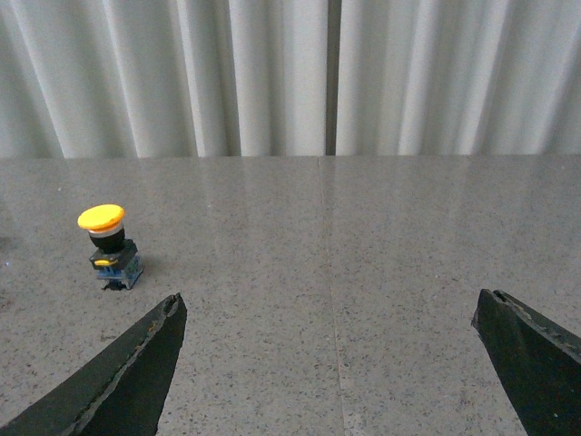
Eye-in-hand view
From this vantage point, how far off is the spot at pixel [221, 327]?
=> Somewhere near 30.3 centimeters.
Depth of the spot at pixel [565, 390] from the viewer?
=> Its depth is about 7.2 centimeters.
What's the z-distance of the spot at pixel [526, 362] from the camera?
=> Somewhere near 8.1 centimeters.
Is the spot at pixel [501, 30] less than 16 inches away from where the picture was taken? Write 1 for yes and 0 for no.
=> 0
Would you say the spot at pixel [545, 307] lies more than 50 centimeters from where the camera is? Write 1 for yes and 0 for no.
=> 0
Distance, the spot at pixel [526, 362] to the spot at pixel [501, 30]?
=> 64.1 centimeters
